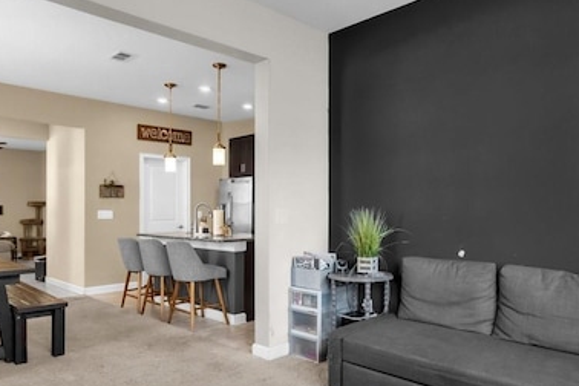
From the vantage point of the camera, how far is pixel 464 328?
2955 mm

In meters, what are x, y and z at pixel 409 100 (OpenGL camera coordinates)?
(0.97, 0.73, -3.70)

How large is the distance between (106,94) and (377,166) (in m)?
4.43

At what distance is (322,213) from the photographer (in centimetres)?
423

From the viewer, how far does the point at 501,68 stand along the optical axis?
10.4 ft

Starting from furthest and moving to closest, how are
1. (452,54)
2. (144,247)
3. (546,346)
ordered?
(144,247) > (452,54) > (546,346)

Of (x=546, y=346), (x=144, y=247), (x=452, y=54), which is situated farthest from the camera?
(x=144, y=247)

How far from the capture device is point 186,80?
19.1 feet

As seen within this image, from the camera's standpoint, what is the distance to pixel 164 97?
6670mm

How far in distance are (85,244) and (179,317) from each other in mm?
2410

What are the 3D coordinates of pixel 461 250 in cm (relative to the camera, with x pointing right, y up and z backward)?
(126, -43, -331)

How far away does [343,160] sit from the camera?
4171 millimetres

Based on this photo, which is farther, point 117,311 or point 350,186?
point 117,311

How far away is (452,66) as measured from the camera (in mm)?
3437

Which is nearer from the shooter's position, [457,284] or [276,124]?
[457,284]

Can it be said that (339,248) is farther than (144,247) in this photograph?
No

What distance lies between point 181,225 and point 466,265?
5852 millimetres

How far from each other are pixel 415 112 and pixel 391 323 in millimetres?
1662

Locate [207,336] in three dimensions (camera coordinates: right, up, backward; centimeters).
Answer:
(-81, -142, -445)

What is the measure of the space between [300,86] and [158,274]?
262 centimetres

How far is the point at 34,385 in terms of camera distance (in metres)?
3.20

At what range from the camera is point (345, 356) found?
2.87 m

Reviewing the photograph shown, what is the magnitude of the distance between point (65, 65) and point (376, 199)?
151 inches
